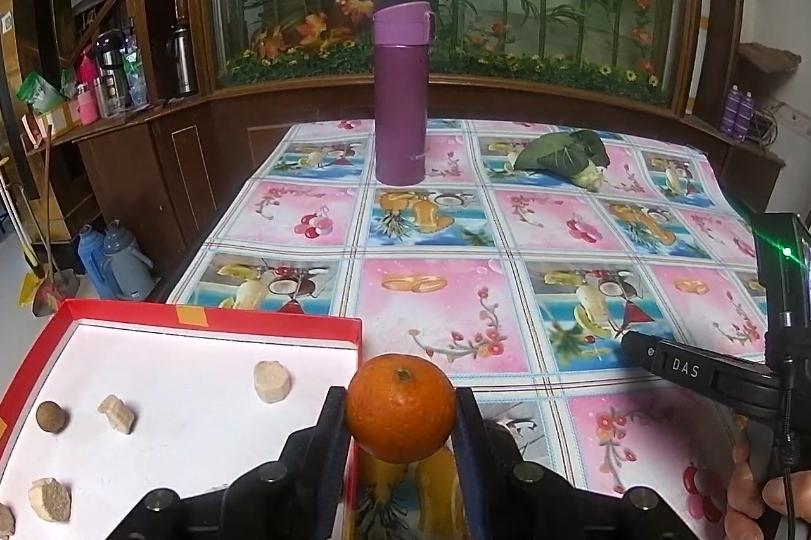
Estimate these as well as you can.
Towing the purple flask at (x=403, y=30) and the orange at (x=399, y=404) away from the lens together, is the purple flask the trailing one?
no
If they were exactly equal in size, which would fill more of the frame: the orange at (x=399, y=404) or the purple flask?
the orange
